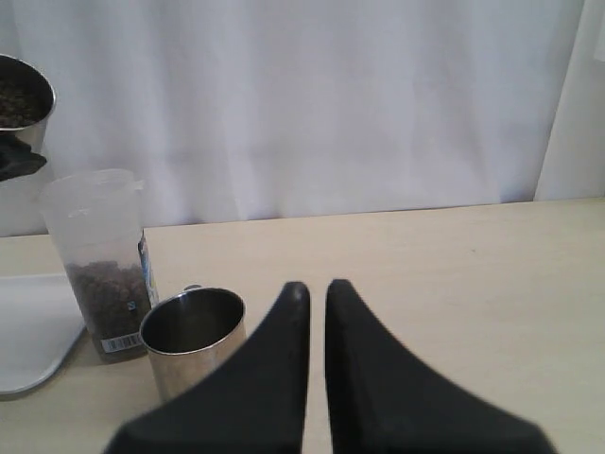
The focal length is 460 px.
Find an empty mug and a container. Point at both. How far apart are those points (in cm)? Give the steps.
Empty mug: at (194, 335), depth ≈ 42.3 cm
Container: at (99, 256), depth ≈ 40.9 cm
Offset in the image plane ≈ 10.7 cm
Depth offset = 42.3 - 40.9 = 1.4 cm
Total distance = √(offset in the image plane² + depth offset²) = √(10.7² + 1.4²) = 10.8 cm
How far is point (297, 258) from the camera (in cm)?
61.8
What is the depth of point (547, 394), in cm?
37.7
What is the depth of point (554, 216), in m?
0.674
